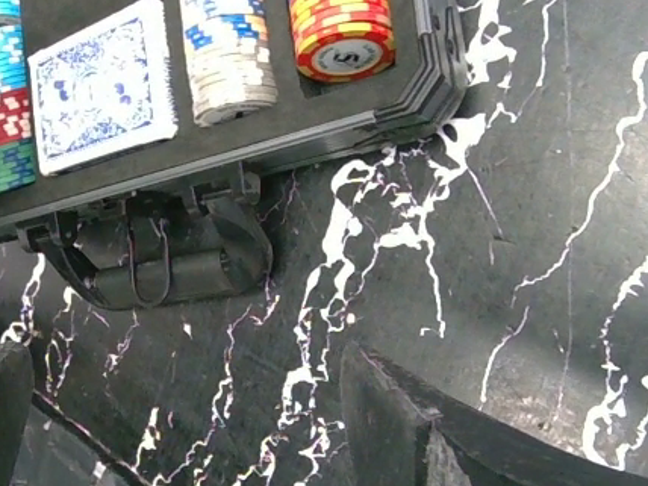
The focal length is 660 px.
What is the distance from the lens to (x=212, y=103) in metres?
0.27

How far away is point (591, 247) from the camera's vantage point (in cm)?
27.4

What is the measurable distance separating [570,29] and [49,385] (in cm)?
35.2

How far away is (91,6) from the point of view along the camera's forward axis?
0.33 meters

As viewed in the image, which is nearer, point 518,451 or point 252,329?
point 518,451

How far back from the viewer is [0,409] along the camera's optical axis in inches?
4.66

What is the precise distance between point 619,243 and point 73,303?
0.994 feet

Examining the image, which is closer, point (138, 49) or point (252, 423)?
point (138, 49)

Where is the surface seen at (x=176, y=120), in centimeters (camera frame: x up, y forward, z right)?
(5.7, 30.0, -6.9)

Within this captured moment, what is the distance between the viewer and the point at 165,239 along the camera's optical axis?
0.33m

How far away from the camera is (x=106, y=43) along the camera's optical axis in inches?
12.35

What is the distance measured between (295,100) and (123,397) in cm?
21.3

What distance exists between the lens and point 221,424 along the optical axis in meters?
0.35

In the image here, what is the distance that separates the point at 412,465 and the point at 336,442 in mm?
227

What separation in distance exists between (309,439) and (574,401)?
0.12 m

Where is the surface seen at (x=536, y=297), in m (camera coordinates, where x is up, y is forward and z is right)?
(-0.023, 0.282, 0.084)

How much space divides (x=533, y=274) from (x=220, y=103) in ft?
0.48

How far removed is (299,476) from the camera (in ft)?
1.07

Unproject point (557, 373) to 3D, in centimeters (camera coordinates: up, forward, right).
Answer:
(-5.2, 27.7, 9.2)

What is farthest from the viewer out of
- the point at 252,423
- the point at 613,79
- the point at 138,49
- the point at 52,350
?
the point at 52,350

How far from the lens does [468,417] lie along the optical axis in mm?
101

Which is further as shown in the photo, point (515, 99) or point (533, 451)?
point (515, 99)

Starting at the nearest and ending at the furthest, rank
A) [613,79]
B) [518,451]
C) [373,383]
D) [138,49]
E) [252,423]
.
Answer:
[518,451]
[373,383]
[613,79]
[138,49]
[252,423]
